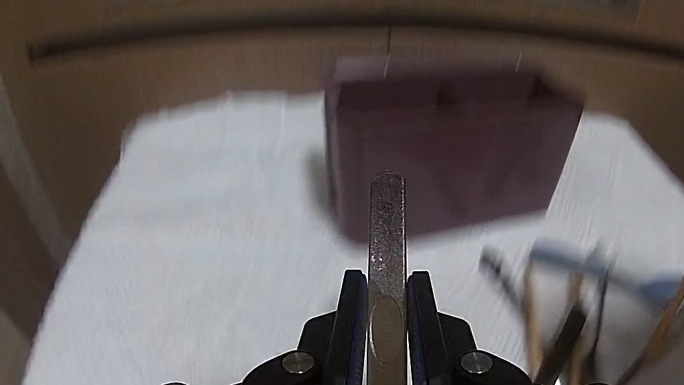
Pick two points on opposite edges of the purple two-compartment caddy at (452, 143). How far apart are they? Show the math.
Real size ~ 12.9 cm
Edges: (452, 63), (452, 229)
Size in the image = 229 - 63 = 166 px
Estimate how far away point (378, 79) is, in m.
0.30
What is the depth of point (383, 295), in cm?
11.0
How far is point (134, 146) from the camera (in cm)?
37.7
